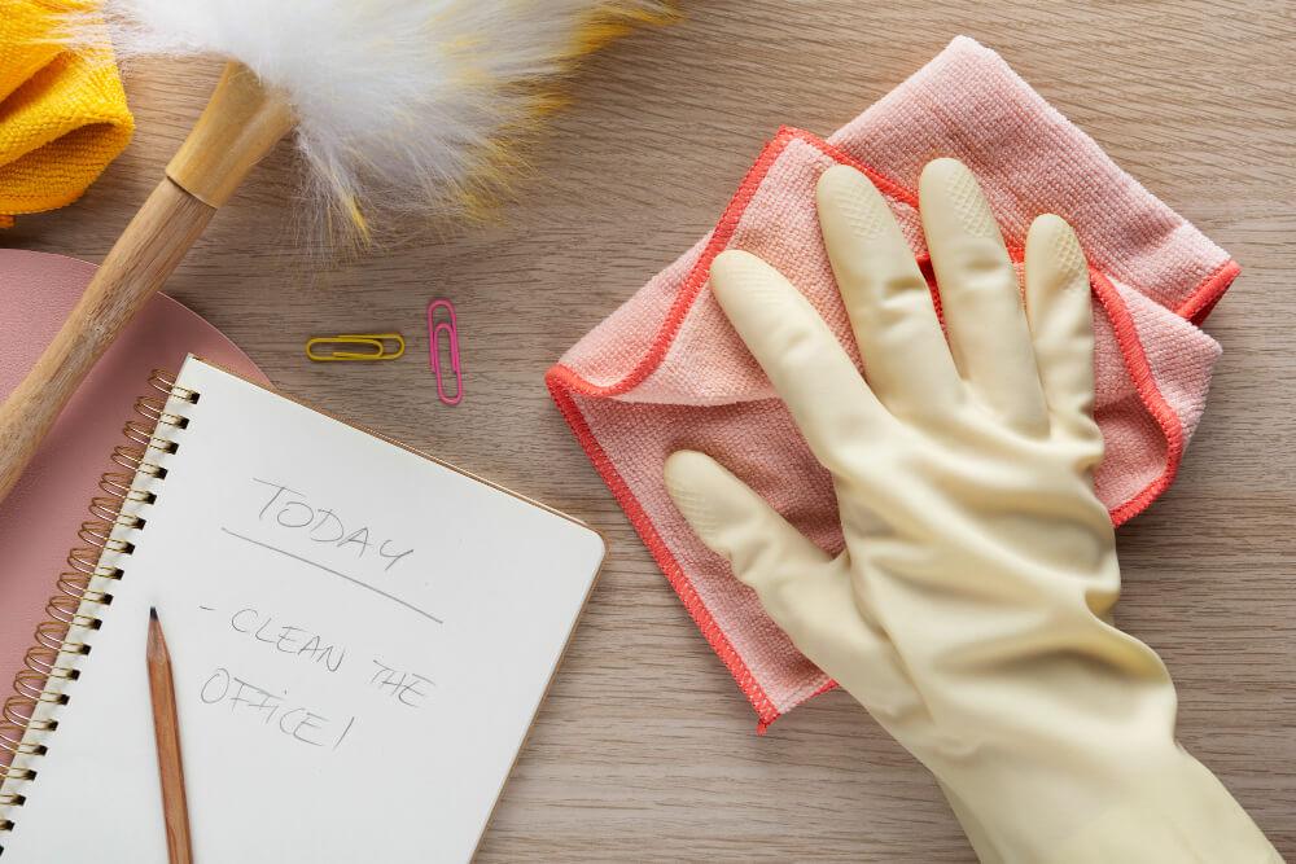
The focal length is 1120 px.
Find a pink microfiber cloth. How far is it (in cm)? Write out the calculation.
Position in the image: (775, 219)
Endpoints: (604, 478), (1148, 193)
Span in the image = sqrt((1148 - 604)^2 + (478 - 193)^2) = 614 px
Physical span: about 19.1 cm
Depth = focal length * physical span / span in the image = 1120 * 19.1 / 614 = 34.8 cm
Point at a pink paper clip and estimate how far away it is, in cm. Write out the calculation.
Position in the image: (451, 346)
Endpoints: (438, 301), (451, 404)
Span in the image = sqrt((451 - 438)^2 + (404 - 301)^2) = 104 px
Physical span: about 3.4 cm
Depth = focal length * physical span / span in the image = 1120 * 3.4 / 104 = 36.6 cm
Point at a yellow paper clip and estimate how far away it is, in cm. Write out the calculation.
Position in the image: (357, 340)
Endpoints: (306, 349), (403, 345)
Span in the image = sqrt((403 - 306)^2 + (349 - 345)^2) = 97 px
Physical span: about 3.1 cm
Depth = focal length * physical span / span in the image = 1120 * 3.1 / 97 = 35.8 cm
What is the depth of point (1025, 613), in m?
0.321
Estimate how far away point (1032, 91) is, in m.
0.343
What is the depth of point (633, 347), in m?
0.353
